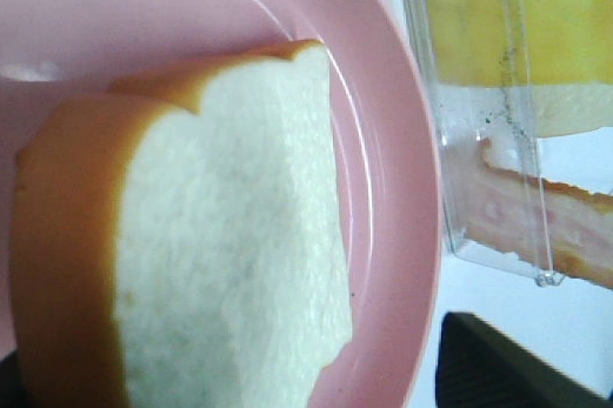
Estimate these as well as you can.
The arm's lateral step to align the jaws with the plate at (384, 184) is 5 cm right.
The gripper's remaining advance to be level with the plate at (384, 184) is 12 cm.
